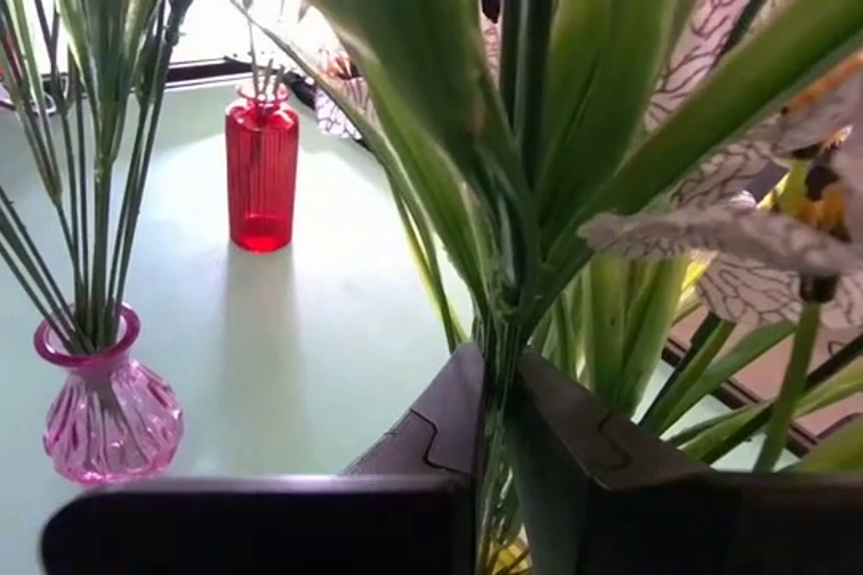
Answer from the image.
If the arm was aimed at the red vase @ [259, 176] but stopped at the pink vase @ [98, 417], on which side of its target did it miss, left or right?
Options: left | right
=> left
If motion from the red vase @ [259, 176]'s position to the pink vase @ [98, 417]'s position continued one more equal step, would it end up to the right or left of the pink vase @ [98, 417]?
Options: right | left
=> left
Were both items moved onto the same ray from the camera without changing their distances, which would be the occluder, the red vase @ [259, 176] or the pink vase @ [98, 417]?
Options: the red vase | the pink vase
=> the pink vase
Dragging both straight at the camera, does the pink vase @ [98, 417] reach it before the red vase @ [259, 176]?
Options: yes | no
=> yes
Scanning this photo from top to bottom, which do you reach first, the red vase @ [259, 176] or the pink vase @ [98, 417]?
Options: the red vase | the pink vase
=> the red vase
